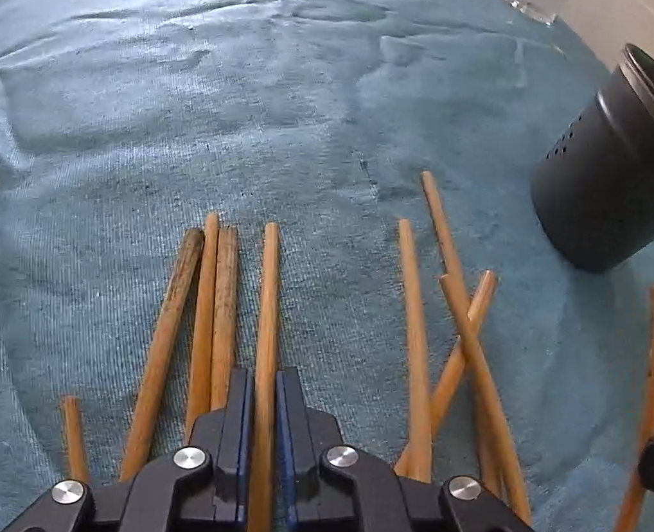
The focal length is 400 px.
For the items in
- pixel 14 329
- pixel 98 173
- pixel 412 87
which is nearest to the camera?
pixel 14 329

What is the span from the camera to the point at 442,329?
0.489 feet

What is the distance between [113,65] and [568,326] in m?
0.272

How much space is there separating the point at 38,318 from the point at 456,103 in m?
0.238

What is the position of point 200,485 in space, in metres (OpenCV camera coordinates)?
(-0.025, 0.045, 0.069)

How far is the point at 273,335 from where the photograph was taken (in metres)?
0.129

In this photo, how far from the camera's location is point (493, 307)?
0.159 meters

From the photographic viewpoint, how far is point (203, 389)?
4.58 inches

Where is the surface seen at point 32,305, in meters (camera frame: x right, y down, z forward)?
(-0.107, 0.014, 0.115)

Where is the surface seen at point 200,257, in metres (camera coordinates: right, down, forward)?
(-0.046, -0.003, 0.138)

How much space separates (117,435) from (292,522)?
75 millimetres

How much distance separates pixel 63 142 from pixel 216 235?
9.2 centimetres

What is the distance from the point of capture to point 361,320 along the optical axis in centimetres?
14.3

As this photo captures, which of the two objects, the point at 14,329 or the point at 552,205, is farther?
the point at 552,205

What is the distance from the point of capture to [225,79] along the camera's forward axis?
182 mm

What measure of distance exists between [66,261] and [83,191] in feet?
0.108

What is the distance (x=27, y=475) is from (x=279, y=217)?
0.446ft

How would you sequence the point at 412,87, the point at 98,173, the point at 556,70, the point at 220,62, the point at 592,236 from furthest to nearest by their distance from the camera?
1. the point at 556,70
2. the point at 412,87
3. the point at 220,62
4. the point at 592,236
5. the point at 98,173

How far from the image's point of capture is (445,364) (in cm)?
13.9

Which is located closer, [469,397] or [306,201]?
[469,397]

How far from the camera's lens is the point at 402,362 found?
14.0 cm

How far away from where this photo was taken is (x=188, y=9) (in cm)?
20.9

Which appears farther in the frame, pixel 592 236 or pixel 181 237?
pixel 592 236
